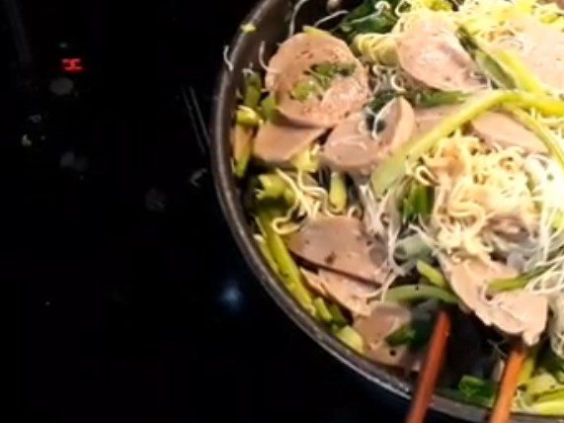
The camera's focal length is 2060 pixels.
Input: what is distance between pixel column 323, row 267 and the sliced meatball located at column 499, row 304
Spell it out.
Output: Three inches.
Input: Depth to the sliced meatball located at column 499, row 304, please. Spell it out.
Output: Thirty-four inches.
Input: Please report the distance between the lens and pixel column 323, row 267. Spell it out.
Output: Thirty-five inches.
